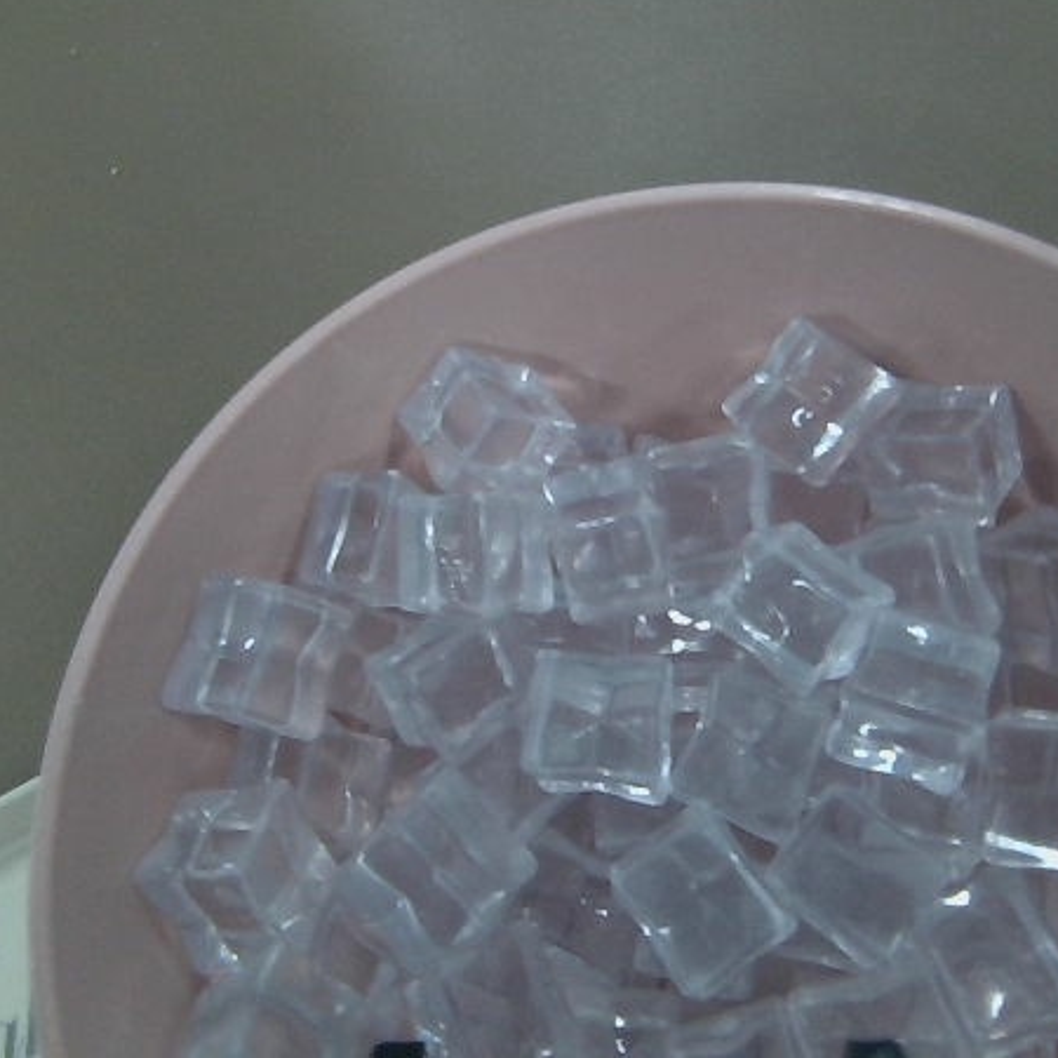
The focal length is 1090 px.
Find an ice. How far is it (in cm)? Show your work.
Pixel: (817, 398)
Endpoints: (769, 452), (852, 349)
Span in the image = sqrt((852 - 769)**2 + (452 - 349)**2) = 132 px
Physical span ~ 2.4 cm
Distance = focal length * physical span / span in the image = 1090 * 2.4 / 132 = 19.8 cm
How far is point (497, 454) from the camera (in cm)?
20.4
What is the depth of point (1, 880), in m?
0.25
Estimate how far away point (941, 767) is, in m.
0.18
